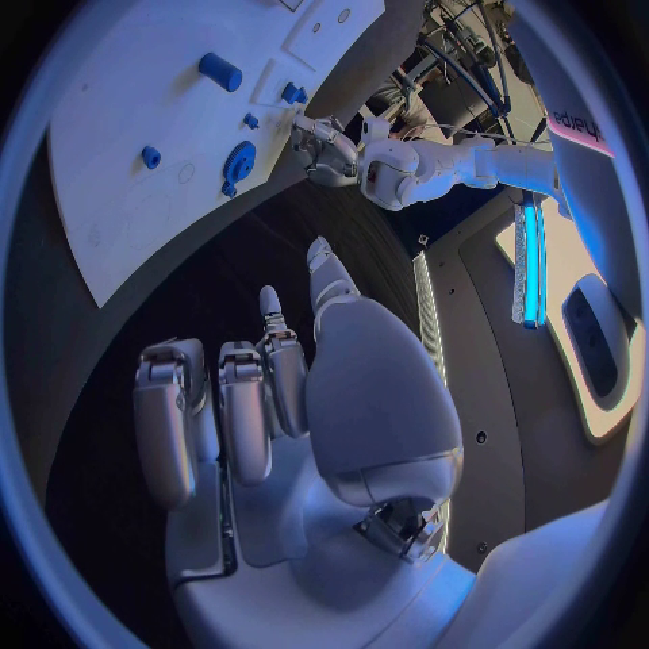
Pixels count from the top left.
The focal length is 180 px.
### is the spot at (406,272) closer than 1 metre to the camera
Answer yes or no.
No.

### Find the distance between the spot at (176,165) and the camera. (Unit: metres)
0.13 metres.

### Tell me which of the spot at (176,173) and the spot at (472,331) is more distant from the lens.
The spot at (472,331).

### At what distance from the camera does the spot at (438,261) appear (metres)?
2.23 metres.

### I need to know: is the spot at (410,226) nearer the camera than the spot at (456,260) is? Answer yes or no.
No.

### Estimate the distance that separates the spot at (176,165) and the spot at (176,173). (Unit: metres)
0.01 metres.

